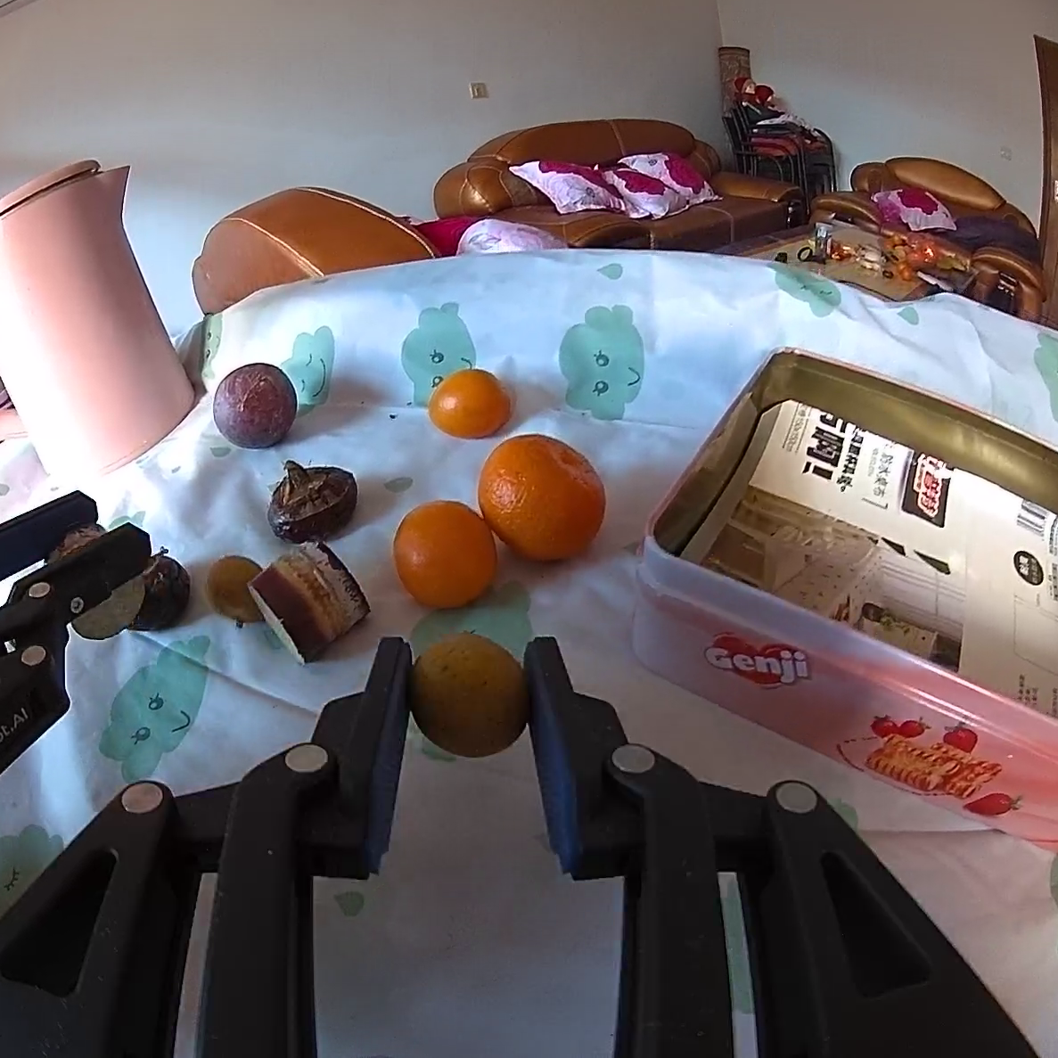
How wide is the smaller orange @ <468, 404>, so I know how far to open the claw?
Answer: approx. 0.042 m
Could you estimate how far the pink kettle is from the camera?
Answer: approx. 0.247 m
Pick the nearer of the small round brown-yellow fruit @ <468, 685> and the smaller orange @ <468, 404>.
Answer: the small round brown-yellow fruit
